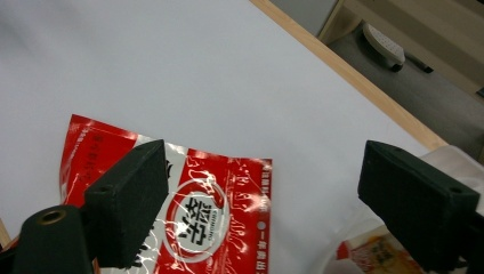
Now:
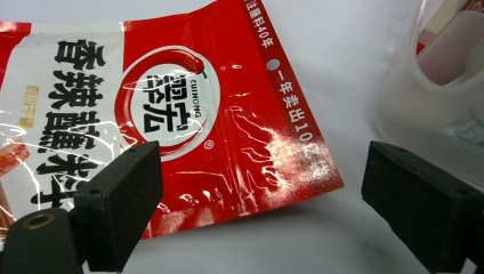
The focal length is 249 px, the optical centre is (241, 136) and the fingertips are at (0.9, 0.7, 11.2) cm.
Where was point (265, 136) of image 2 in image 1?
[240, 272]
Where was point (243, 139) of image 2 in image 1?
[228, 269]
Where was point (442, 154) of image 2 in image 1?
out of view
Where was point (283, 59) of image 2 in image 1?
[268, 224]
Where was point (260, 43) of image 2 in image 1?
[260, 207]
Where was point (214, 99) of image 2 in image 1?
[222, 232]
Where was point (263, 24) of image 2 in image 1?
[266, 193]
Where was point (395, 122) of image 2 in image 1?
out of view
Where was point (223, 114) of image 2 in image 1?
[224, 245]
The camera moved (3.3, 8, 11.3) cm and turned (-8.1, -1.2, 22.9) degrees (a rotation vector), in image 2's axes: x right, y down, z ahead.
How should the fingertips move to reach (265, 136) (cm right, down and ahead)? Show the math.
Match in image 1: (240, 272)
Lens distortion: small
Without the rotation = (240, 272) rotated by (8.1, 1.2, -22.9) degrees = (288, 220)
Parallax in y = 220 − 136 = 84 px
Pixels from centre = 220 − 136 = 84 px
Depth = (focal length × move down − pixels from centre × move ahead) ÷ parallax = (249 × 8 − 84 × 11.3) ÷ 84 = (1992 − 949.2) ÷ 84 = 1042.8 ÷ 84 = 12.4 cm
Right of the camera = (x − centre x) × depth ÷ focal length = (265 − 241) × 12.4 ÷ 249 = 1.2 cm
Down from the camera = (y − centre y) × depth ÷ focal length = (136 − 136) × 12.4 ÷ 249 = 0.0 cm
Offset = (right, down, depth) − fingertips = (1.2, 0.0, 12.4) − (0.9, 0.7, 11.2) = (0.3, -0.7, 1.2) cm
Between the fingers? maybe
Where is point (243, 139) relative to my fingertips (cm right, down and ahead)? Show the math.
Match in image 1: (228, 269)
Lens distortion: small
Without the rotation = (228, 269) rotated by (8.1, 1.2, -22.9) degrees = (277, 222)
Parallax in y = 222 − 139 = 83 px
Pixels from centre = 222 − 136 = 86 px
Depth = (focal length × move down − pixels from centre × move ahead) ÷ parallax = (249 × 8 − 86 × 11.3) ÷ 83 = (1992 − 971.8) ÷ 83 = 1020.2 ÷ 83 = 12.3 cm
Right of the camera = (x − centre x) × depth ÷ focal length = (243 − 241) × 12.3 ÷ 249 = 0.1 cm
Down from the camera = (y − centre y) × depth ÷ focal length = (139 − 136) × 12.3 ÷ 249 = 0.1 cm
Offset = (right, down, depth) − fingertips = (0.1, 0.1, 12.3) − (0.9, 0.7, 11.2) = (-0.8, -0.6, 1.1) cm
Between the fingers? maybe
